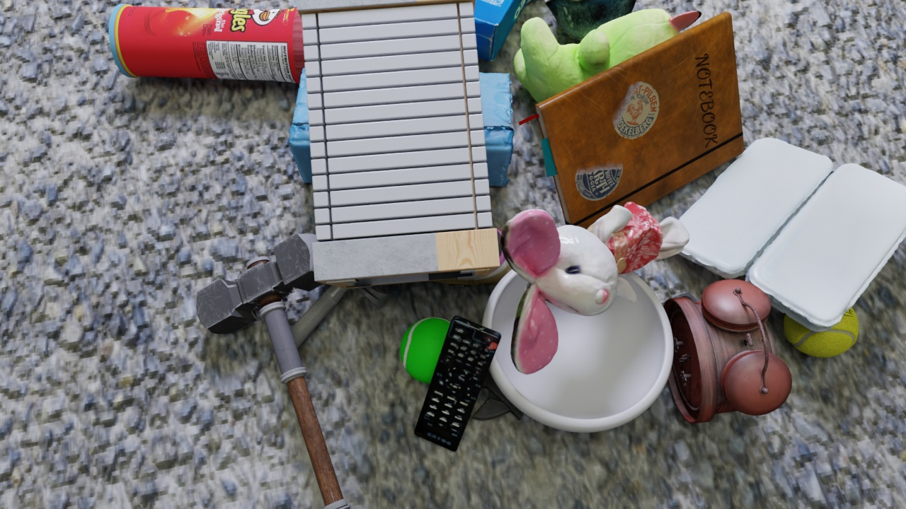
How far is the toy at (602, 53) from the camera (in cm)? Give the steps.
Opposite edges: (531, 96), (699, 12)
Actual span across the line of sight ≈ 20.8 cm
Apparent span = √((699 − 531)² + (96 − 12)²) = 188 px
Focal length ≈ 650 px
Distance = focal length × actual span / apparent span = 650 × 20.8 / 188 = 71.9 cm
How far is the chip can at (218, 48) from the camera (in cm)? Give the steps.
Opposite edges: (109, 42), (303, 45)
Actual span across the line of sight ≈ 22.2 cm
Apparent span = √((303 − 109)² + (45 − 42)²) = 194 px
Distance = focal length × actual span / apparent span = 650 × 22.2 / 194 = 74.4 cm
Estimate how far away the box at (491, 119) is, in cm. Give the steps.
Opposite edges: (289, 130), (513, 133)
Actual span across the line of sight ≈ 24.5 cm
Apparent span = √((513 − 289)² + (133 − 130)²) = 224 px
Distance = focal length × actual span / apparent span = 650 × 24.5 / 224 = 71.1 cm
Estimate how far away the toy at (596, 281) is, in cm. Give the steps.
Opposite edges: (513, 364), (680, 222)
Actual span across the line of sight ≈ 19.2 cm
Apparent span = √((680 − 513)² + (364 − 222)²) = 219 px
Distance = focal length × actual span / apparent span = 650 × 19.2 / 219 = 57.0 cm
